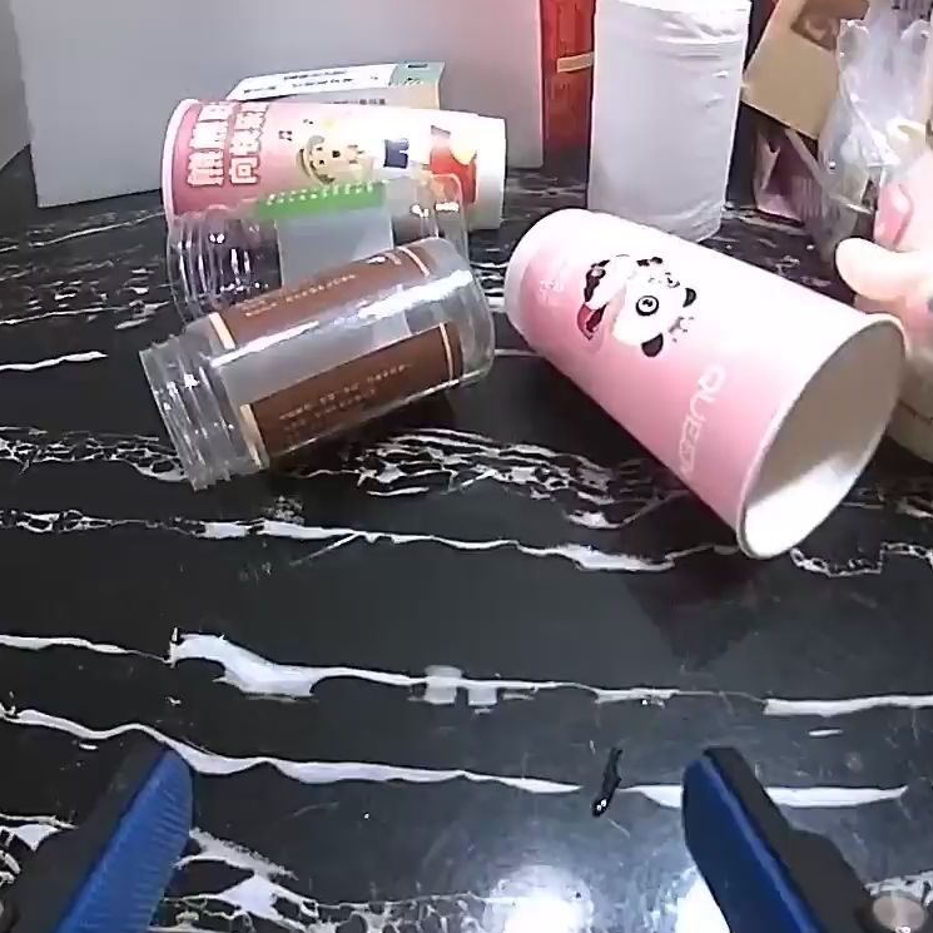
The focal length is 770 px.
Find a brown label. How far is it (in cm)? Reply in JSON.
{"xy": [366, 387], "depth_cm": 26.1}
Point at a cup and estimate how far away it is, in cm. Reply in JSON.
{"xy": [763, 387], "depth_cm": 19.5}
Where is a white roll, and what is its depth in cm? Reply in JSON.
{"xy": [665, 43], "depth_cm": 27.5}
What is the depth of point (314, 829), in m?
0.205
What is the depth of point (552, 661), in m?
0.233
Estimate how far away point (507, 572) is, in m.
0.254
